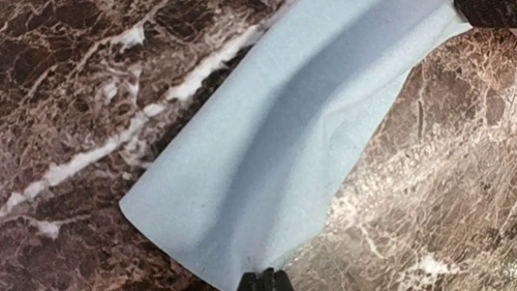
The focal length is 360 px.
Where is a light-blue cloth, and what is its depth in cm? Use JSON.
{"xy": [241, 188], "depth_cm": 11.2}
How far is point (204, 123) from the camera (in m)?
0.11
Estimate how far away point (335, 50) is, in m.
0.12
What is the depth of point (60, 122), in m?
0.10
